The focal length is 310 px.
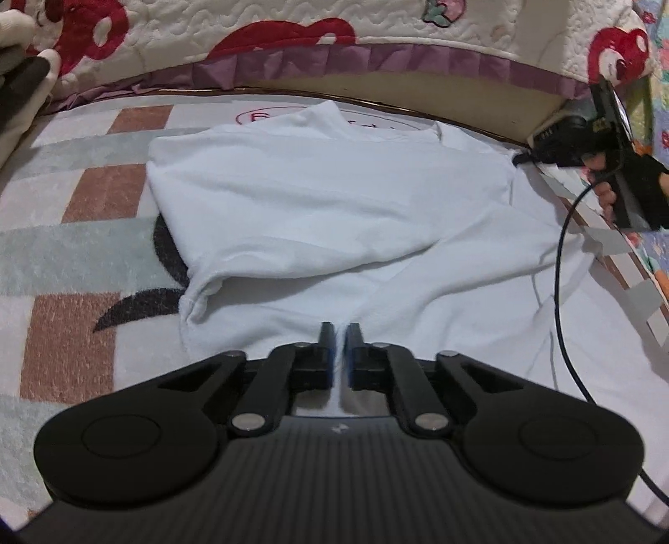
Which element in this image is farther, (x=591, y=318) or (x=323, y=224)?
(x=591, y=318)

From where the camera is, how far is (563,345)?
19.9 cm

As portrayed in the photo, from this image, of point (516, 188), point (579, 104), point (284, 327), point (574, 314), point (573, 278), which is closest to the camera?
point (284, 327)

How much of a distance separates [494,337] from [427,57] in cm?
39.2

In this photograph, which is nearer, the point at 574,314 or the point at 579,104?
the point at 574,314

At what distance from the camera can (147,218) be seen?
0.191 metres

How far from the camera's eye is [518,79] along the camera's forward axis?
0.404 metres

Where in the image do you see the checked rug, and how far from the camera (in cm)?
[84, 260], 15.6 cm

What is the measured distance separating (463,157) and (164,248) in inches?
12.99

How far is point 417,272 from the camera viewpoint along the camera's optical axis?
7.57 inches

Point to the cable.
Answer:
(557,268)

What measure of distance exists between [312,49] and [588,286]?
447mm

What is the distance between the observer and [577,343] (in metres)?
0.216

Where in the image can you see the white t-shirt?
[334, 218]

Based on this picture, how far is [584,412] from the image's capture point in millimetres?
52

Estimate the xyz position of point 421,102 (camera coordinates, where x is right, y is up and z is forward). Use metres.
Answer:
(0.131, 0.253, 0.442)

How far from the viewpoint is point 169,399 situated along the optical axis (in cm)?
6.3

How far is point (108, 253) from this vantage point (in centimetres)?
16.5

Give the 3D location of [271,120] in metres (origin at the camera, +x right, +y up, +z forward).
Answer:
(-0.068, 0.143, 0.290)

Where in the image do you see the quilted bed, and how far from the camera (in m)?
(292, 37), 0.321 m

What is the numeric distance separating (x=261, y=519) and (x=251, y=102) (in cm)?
39.2
